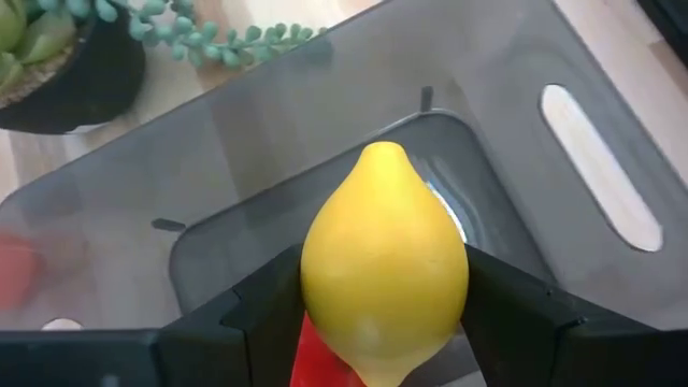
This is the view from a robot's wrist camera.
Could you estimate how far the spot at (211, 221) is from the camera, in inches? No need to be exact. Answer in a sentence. In this image, the depth of the spot at (211, 221) is roughly 7 inches.
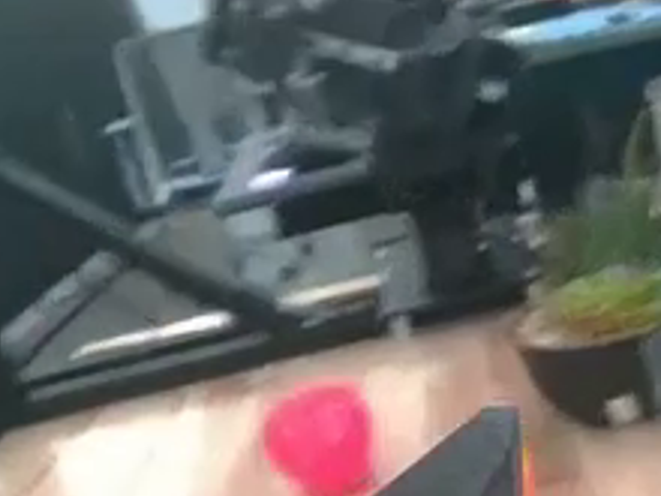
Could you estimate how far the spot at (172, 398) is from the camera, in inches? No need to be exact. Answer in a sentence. In this image, the depth of the spot at (172, 398) is roughly 31 inches.
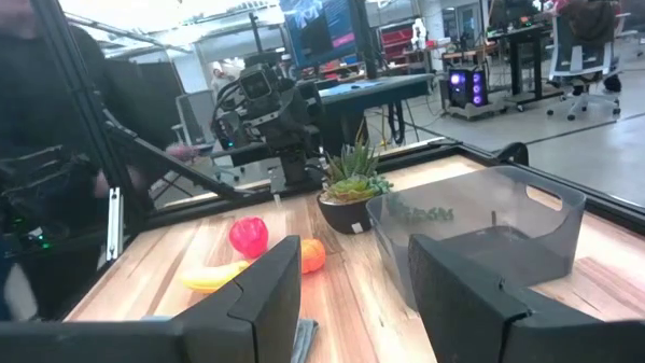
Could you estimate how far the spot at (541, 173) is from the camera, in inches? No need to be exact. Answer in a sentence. In this image, the depth of the spot at (541, 173) is roughly 22 inches.
